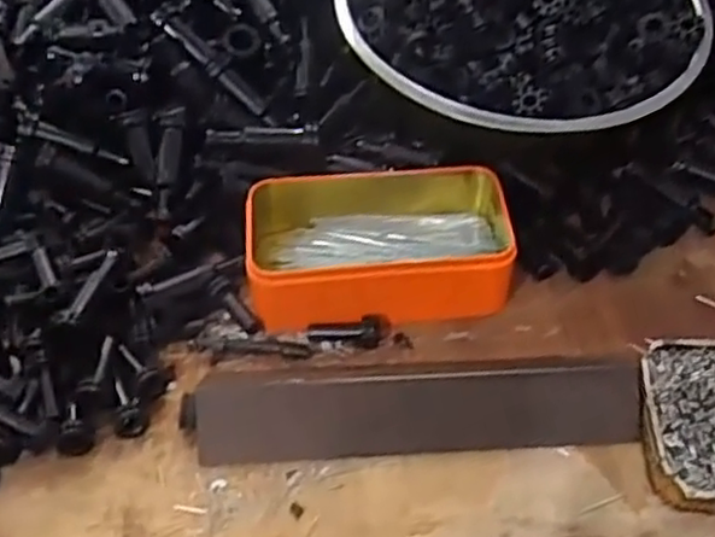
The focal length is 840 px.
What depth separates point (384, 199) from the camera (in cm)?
50.2

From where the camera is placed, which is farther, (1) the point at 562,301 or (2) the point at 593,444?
(1) the point at 562,301

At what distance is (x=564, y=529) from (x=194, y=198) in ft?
0.901

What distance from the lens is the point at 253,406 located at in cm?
41.6

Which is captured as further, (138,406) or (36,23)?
(36,23)

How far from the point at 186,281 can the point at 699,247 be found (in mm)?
300

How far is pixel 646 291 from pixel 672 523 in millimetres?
137

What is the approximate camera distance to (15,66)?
1.715ft

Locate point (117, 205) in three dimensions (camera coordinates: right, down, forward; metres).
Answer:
(-0.148, -0.039, 0.520)

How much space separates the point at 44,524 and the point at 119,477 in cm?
3.9

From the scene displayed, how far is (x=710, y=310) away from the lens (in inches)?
18.60

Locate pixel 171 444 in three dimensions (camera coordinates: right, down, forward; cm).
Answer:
(-9.2, 8.8, 42.4)

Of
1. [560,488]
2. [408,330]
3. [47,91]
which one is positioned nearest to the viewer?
[560,488]

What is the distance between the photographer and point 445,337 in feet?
1.515

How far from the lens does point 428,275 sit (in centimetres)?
46.2

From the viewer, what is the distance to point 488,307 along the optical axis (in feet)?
1.518

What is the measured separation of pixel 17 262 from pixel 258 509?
19.3 cm

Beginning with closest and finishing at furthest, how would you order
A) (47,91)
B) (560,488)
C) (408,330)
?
(560,488) → (408,330) → (47,91)

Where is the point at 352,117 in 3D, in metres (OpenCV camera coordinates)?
(-0.003, -0.099, 0.551)

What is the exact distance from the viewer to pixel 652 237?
48.8 centimetres

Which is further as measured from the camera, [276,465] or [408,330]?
[408,330]

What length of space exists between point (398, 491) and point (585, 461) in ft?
0.308

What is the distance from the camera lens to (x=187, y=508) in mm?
401
